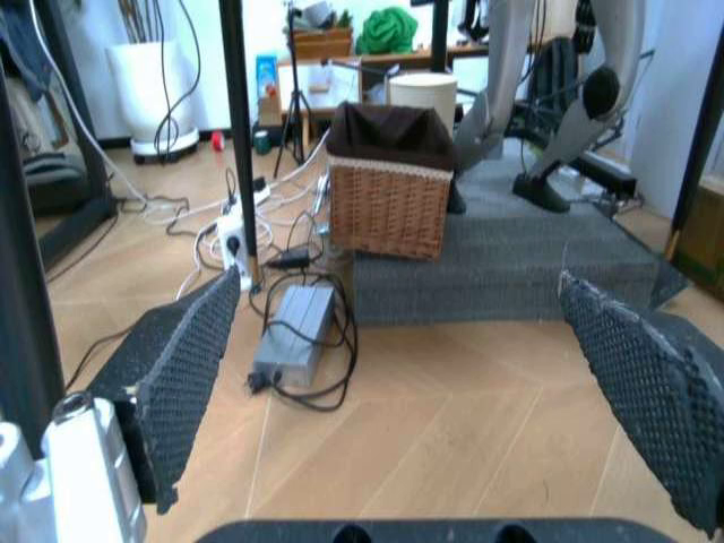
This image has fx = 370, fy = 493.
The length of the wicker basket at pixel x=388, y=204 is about 28.4 centimetres.
